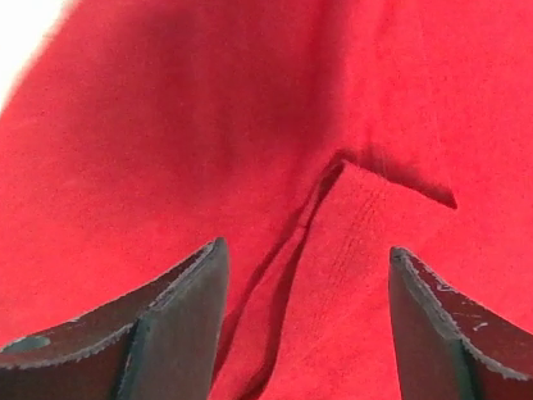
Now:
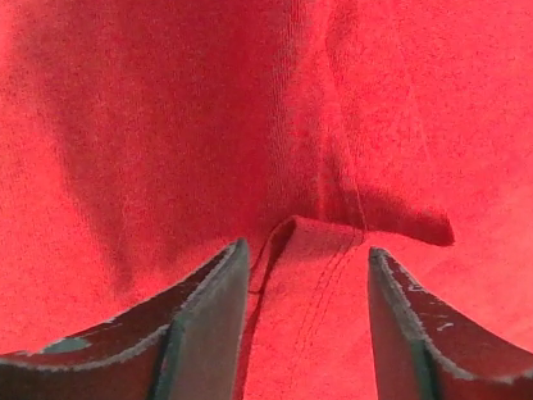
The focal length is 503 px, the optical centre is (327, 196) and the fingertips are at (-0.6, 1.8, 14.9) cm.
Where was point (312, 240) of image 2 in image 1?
[351, 185]
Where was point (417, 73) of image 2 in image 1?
[434, 70]
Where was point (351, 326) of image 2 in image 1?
[373, 270]
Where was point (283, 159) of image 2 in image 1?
[336, 118]
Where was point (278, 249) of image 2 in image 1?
[324, 190]
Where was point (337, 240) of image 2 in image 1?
[372, 185]
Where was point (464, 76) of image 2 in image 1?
[469, 76]
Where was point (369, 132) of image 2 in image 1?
[397, 111]
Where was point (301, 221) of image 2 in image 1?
[347, 164]
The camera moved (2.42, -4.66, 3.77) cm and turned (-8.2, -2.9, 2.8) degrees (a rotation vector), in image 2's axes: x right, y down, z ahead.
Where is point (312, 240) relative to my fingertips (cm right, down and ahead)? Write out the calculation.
Match in image 1: (351, 185)
Lens distortion: small
With the camera's turn undone = (351, 185) rotated by (8.2, 2.9, -2.8) degrees = (375, 110)
Shift in y = 110 - 240 = -130 px
Pixels from centre = 110 - 196 = -86 px
Depth = (focal length * move down - pixels from centre * move ahead) / shift = (503 * (-4.66) - (-86) * 3.77) / (-130) = (-2343.98 - (-324.22)) / (-130) = -2019.76 / (-130) = 15.5 cm
Right of the camera = (x - centre x) * depth / focal length = (312 - 327) * 15.5 / 503 = -0.5 cm
Down from the camera = (y - centre y) * depth / focal length = (240 - 196) * 15.5 / 503 = 1.4 cm
Offset = (right, down, depth) - fingertips = (-0.5, 1.4, 15.5) - (-0.6, 1.8, 14.9) = (0.1, -0.4, 0.6) cm
Between the fingers? maybe
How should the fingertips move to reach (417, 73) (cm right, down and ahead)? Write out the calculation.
Match in image 1: (434, 70)
Lens distortion: small
With the camera's turn undone = (434, 70) rotated by (8.2, 2.9, -2.8) degrees = (458, -18)
Shift in y = -18 - 73 = -91 px
Pixels from centre = -18 - 196 = -214 px
Depth = (focal length * move down - pixels from centre * move ahead) / shift = (503 * (-4.66) - (-214) * 3.77) / (-91) = (-2343.98 - (-806.78)) / (-91) = -1537.2 / (-91) = 16.9 cm
Right of the camera = (x - centre x) * depth / focal length = (417 - 327) * 16.9 / 503 = 3.0 cm
Down from the camera = (y - centre y) * depth / focal length = (73 - 196) * 16.9 / 503 = -4.1 cm
Offset = (right, down, depth) - fingertips = (3.0, -4.1, 16.9) - (-0.6, 1.8, 14.9) = (3.6, -5.9, 2.0) cm
Between the fingers? no
